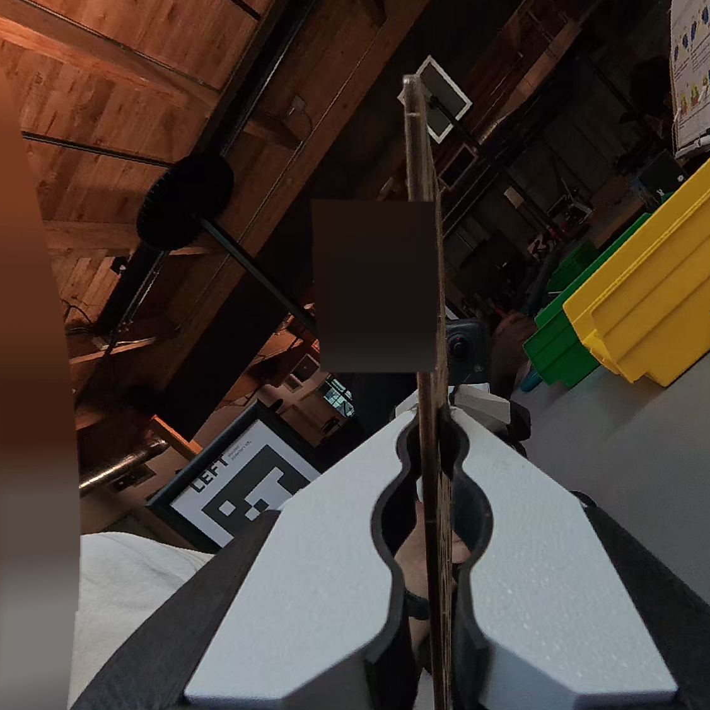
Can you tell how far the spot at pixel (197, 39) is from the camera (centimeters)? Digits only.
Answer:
406.5
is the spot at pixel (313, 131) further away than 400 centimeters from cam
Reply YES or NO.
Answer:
YES.
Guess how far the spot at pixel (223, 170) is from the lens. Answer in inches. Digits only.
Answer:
81.3
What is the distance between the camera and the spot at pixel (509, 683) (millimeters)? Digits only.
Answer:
58
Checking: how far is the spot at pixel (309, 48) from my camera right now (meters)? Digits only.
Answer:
5.102
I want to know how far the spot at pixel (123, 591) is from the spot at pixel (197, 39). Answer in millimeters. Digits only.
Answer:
4322
